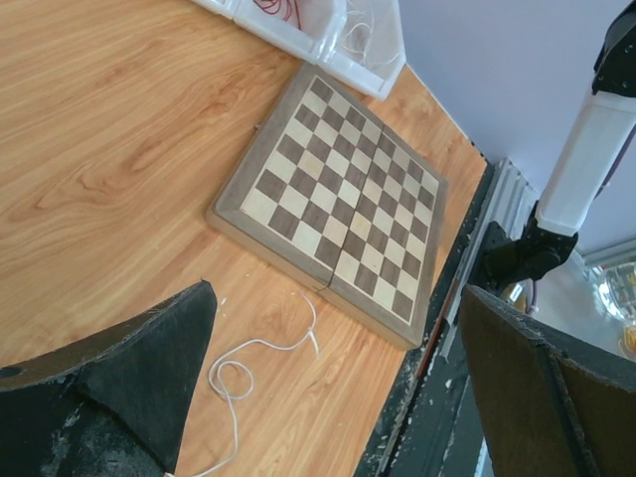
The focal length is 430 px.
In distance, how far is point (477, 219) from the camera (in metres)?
0.741

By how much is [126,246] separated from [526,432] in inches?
14.10

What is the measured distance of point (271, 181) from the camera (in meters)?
0.466

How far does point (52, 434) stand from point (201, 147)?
42.3 centimetres

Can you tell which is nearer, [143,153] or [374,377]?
[143,153]

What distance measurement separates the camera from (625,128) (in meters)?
0.450

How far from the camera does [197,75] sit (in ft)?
1.616

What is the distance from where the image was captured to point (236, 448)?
35.0 centimetres

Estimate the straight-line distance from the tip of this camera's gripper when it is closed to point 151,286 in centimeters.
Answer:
27.6

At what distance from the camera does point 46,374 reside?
0.245 feet

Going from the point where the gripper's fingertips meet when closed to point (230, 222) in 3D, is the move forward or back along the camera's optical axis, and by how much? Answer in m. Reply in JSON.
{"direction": "forward", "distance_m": 0.272}

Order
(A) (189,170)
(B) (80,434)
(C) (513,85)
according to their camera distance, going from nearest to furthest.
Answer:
(B) (80,434), (A) (189,170), (C) (513,85)

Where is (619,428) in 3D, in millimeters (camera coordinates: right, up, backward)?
(46, -29, -63)

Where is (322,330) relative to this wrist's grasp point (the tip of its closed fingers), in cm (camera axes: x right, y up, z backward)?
(-0.1, -8.0, -31.5)

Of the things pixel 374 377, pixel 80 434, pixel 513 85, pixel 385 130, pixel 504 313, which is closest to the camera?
pixel 80 434

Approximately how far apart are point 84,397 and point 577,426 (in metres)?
0.087

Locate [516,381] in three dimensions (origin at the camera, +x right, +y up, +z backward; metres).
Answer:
(0.047, -0.034, -0.099)

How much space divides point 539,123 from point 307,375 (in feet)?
2.233

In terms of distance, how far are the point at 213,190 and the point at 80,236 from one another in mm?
132

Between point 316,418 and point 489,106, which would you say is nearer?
point 316,418

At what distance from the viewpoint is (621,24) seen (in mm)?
413

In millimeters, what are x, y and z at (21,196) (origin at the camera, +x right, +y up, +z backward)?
(-234, 33, -348)

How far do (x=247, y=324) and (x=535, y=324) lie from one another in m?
0.342

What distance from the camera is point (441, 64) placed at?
2.717ft

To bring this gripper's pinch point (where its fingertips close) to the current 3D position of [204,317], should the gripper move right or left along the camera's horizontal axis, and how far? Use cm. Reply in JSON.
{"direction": "left", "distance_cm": 4.3}

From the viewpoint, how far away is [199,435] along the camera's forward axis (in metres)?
0.357

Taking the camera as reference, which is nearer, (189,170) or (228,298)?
(228,298)
